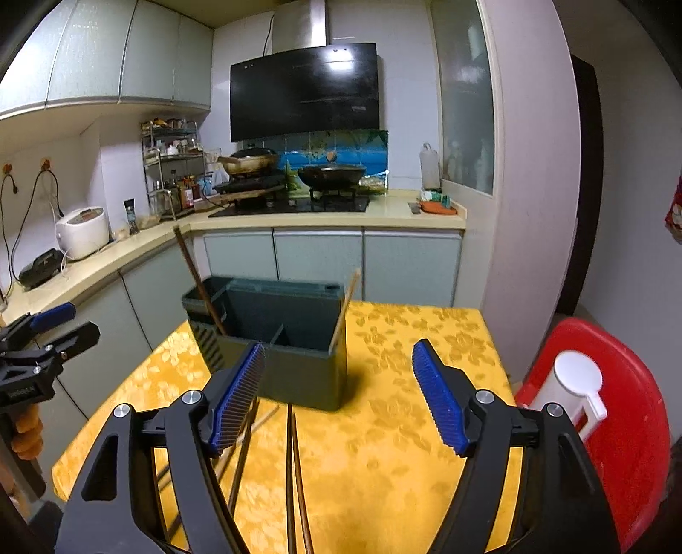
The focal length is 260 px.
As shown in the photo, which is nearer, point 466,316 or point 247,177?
point 466,316

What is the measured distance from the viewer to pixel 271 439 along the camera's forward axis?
289 mm

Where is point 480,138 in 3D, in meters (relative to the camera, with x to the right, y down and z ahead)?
(0.466, -0.463, 0.679)

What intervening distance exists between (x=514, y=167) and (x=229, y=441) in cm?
78.1

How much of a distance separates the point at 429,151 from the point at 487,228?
2.358 feet

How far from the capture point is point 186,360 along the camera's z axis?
42.1 centimetres

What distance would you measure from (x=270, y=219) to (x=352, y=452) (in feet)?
3.02

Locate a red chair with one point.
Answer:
[631, 426]

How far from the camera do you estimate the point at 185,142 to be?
123.8 cm

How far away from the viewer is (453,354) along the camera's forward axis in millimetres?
422

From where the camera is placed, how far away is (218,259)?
1139 millimetres

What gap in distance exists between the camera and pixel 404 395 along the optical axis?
1.157 feet

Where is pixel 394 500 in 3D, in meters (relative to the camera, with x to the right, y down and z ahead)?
(0.061, 0.242, 0.206)

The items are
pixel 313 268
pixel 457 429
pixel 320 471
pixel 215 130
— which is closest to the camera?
pixel 457 429

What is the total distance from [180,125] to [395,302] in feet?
5.20

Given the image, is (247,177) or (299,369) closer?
(299,369)

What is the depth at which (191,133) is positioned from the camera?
129.7cm

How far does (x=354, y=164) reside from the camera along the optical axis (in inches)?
54.58
